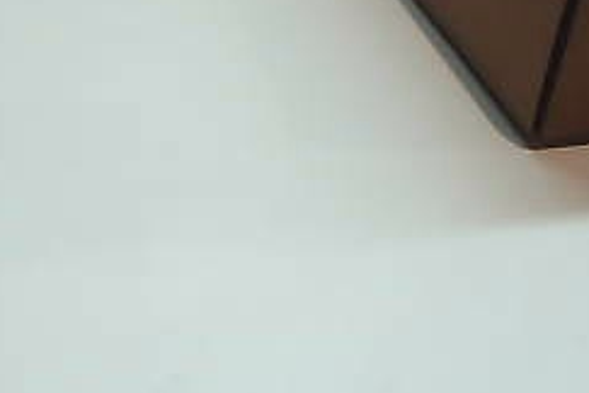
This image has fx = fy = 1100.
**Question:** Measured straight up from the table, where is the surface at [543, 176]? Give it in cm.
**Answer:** Its height is 0.0 centimeters.

